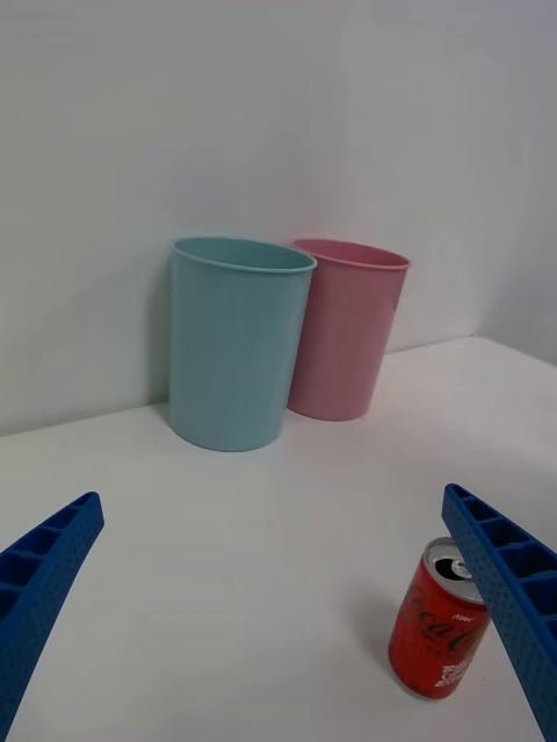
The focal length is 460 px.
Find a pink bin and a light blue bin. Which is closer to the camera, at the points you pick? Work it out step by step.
Pink bin: pixel (353, 303), depth ≈ 56.8 cm
Light blue bin: pixel (237, 326), depth ≈ 47.8 cm
Depths: 47.8 < 56.8
Answer: light blue bin
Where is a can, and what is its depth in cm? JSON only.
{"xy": [441, 619], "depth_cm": 28.2}
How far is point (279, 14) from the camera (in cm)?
49.9
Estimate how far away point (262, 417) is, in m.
0.547
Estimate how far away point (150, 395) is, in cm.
62.2
